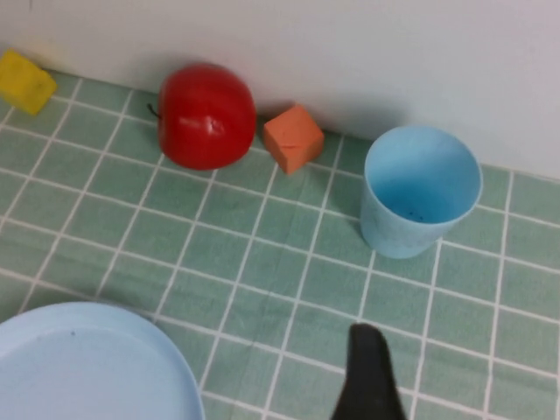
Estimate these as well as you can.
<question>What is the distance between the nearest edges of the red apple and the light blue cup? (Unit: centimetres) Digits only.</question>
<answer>10.1</answer>
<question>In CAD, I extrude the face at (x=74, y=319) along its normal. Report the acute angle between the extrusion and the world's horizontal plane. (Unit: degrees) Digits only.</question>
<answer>50</answer>
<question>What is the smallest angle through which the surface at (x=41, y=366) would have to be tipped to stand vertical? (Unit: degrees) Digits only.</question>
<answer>86</answer>
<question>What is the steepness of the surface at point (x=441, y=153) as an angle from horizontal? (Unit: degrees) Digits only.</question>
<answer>88</answer>
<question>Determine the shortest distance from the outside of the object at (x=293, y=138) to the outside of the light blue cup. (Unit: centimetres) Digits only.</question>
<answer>6.0</answer>
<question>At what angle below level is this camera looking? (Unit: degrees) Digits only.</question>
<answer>60</answer>
